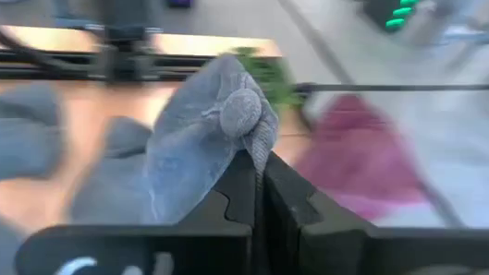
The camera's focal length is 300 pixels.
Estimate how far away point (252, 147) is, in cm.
10.2
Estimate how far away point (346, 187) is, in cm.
39.3
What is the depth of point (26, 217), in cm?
41.6
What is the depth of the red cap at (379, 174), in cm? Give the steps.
Actual span ≈ 16.1 cm
Edges: (316, 125), (416, 202)
Apparent span = √((416 - 316)² + (202 - 125)²) = 126 px
Distance = focal length · actual span / apparent span = 300 · 16.1 / 126 = 38.3 cm
